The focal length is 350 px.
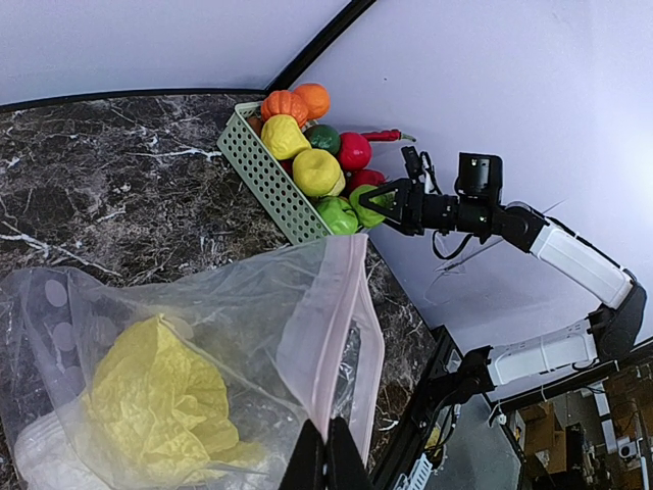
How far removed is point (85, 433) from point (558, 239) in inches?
24.06

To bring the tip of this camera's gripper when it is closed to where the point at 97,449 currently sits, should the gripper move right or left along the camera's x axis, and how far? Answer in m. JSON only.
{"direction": "left", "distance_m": 0.192}

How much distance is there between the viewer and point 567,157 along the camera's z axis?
1.828 ft

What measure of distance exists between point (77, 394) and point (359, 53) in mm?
799

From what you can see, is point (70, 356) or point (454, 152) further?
point (454, 152)

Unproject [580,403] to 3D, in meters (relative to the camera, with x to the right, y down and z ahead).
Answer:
(3.217, 1.927, 3.146)

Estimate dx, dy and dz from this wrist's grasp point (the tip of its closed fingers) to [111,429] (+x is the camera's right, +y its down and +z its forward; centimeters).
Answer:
(-17.0, 9.5, 13.1)

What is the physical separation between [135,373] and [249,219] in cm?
34.0

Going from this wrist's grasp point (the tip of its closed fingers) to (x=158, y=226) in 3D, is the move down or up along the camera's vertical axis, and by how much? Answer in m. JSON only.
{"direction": "up", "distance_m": 0.080}

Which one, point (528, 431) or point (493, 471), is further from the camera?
point (528, 431)

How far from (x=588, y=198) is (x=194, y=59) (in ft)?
2.658

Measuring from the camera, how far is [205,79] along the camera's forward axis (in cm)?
62.8

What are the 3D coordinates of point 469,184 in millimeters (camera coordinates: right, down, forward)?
(227, -93, 485)

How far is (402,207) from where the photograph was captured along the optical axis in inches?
19.85

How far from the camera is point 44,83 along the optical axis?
13.79 inches

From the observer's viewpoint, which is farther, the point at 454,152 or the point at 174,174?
the point at 454,152

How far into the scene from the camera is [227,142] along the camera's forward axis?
556 mm

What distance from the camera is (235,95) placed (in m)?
0.682

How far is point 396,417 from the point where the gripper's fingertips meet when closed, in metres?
0.530

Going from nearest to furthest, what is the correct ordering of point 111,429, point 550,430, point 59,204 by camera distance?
1. point 111,429
2. point 59,204
3. point 550,430

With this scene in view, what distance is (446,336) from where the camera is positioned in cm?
79.3

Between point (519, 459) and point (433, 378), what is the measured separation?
0.541m

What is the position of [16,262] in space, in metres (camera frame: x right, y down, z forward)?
(-0.312, 0.017, 0.269)

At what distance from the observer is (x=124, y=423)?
0.731 ft

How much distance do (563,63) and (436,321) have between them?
2.156 ft

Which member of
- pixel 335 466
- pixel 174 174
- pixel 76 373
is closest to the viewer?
pixel 335 466

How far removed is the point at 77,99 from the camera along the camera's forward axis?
402 mm
